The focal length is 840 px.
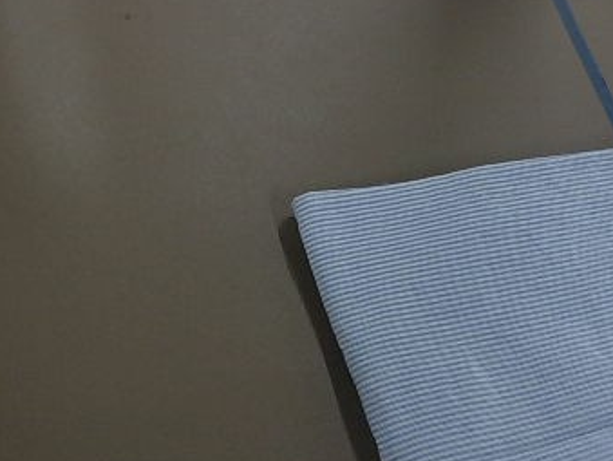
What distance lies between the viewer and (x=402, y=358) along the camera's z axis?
0.38m

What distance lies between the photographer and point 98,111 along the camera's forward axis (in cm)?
39.3

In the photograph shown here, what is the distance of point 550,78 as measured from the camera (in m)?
0.50

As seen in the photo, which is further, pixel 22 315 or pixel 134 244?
pixel 134 244

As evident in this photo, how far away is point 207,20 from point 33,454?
0.786 ft

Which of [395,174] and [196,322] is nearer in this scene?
[196,322]

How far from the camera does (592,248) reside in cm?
44.5

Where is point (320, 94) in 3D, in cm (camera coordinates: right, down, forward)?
(0.7, -7.1, 44.2)

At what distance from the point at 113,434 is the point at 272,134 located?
0.17 metres

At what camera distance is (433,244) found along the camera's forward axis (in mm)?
413

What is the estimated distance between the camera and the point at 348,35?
0.47m

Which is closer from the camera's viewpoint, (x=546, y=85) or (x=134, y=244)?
(x=134, y=244)

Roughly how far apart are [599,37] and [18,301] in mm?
387

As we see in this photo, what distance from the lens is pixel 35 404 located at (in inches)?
12.66

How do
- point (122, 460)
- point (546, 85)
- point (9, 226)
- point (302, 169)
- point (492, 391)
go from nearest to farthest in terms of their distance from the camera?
point (122, 460) → point (9, 226) → point (492, 391) → point (302, 169) → point (546, 85)

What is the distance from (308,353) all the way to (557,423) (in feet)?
0.38

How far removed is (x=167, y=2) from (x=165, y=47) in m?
0.03

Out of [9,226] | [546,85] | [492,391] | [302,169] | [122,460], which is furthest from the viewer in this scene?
[546,85]

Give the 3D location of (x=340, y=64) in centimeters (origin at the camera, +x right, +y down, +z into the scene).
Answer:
(1.8, -9.0, 45.6)

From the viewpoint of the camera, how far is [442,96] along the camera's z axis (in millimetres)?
469

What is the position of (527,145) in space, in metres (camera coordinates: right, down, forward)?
(0.120, -0.047, 0.472)

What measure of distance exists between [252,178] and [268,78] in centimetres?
6.3

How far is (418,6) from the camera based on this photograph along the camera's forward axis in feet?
1.63
